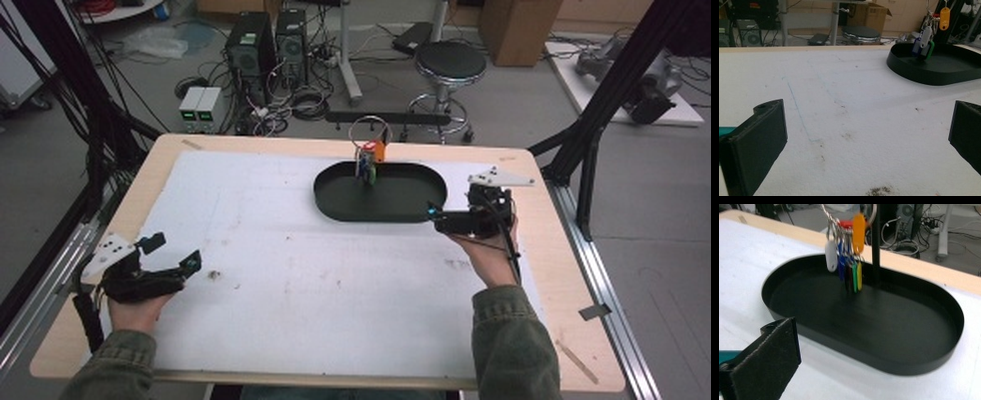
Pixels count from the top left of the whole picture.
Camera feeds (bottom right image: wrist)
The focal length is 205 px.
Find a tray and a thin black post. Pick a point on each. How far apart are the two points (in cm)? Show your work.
Tray: at (886, 327), depth ≈ 29.0 cm
Thin black post: at (877, 246), depth ≈ 28.9 cm
Offset in the image plane ≈ 11.5 cm
Depth offset = 29.0 - 28.9 = 0.1 cm
Total distance = sqrt(offset in the image plane^2 + depth offset^2) = sqrt(11.5^2 + 0.1^2) = 11.5 cm
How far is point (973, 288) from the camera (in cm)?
37.4
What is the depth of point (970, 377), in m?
0.239
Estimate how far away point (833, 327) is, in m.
0.289
